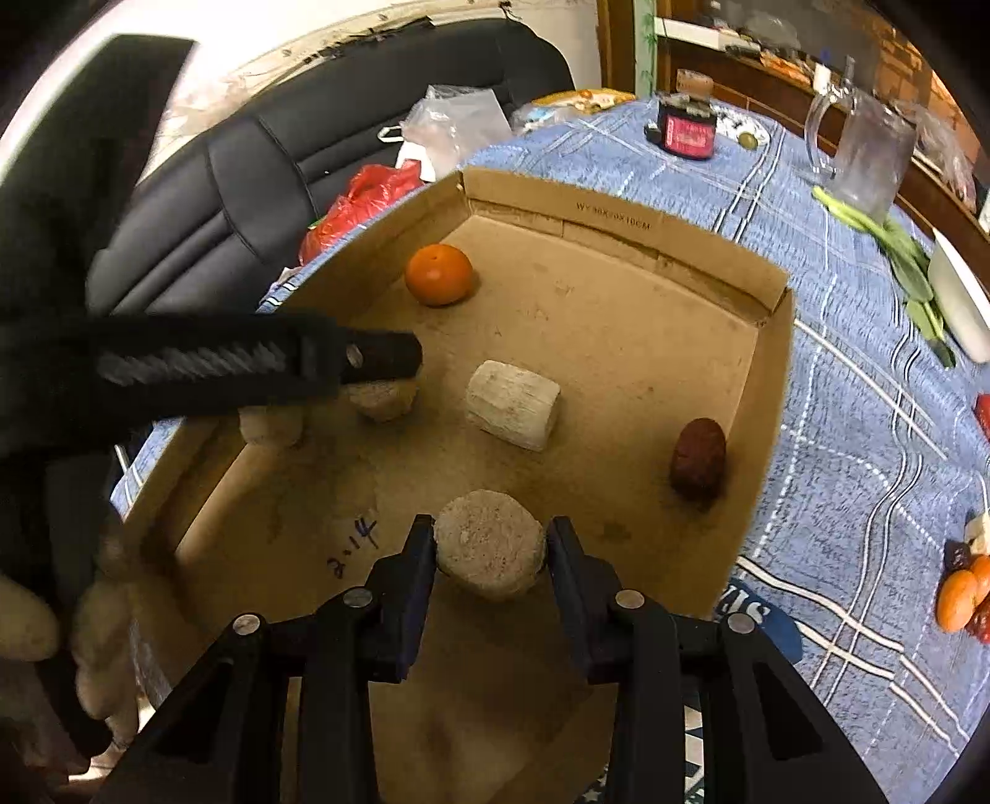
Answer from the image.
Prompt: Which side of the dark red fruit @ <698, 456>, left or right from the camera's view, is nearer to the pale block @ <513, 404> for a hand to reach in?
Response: left

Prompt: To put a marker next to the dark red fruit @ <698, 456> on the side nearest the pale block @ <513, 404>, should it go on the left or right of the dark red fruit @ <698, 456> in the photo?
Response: left

